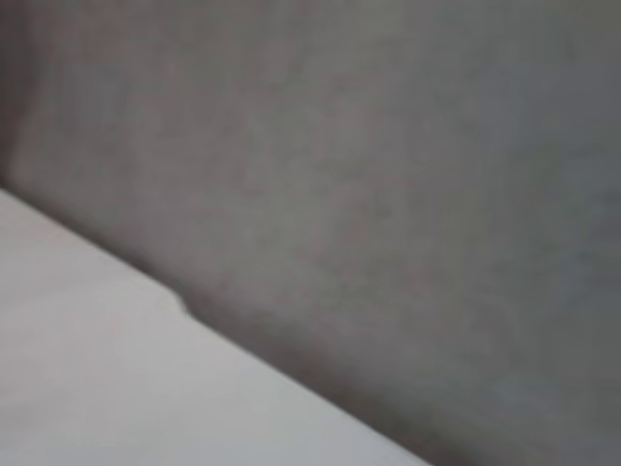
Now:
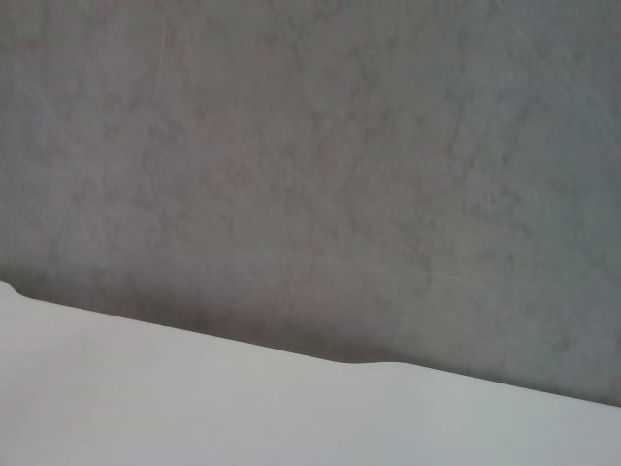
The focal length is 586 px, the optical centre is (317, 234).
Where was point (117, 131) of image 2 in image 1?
[326, 194]
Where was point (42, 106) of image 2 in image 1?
[260, 148]
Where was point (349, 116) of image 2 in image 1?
[580, 257]
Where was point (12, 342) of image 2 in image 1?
[183, 373]
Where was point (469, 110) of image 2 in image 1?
out of view
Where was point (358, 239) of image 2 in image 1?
[547, 380]
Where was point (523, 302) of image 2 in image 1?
out of view
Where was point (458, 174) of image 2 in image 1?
out of view
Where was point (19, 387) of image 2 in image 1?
[191, 435]
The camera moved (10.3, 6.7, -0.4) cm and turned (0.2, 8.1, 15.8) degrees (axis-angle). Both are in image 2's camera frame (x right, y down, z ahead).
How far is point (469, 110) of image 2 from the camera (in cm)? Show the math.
In image 1: out of view, so can't triangulate
Depth ≈ 43.9 cm
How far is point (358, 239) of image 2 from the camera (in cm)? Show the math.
In image 1: (547, 380)
Lens distortion: small
Without the rotation = (547, 380) rotated by (-0.2, -8.1, -15.8) degrees = (486, 321)
Disparity in x = 486 - 358 = 128 px
Pixels from centre = 486 - 317 = 169 px
Depth = (focal length * move right - pixels from centre * move ahead) / disparity = (586 * 10.3 - 169 * (-0.4)) / 128 = (6035.8 - (-67.6)) / 128 = 6103.4 / 128 = 47.7 cm
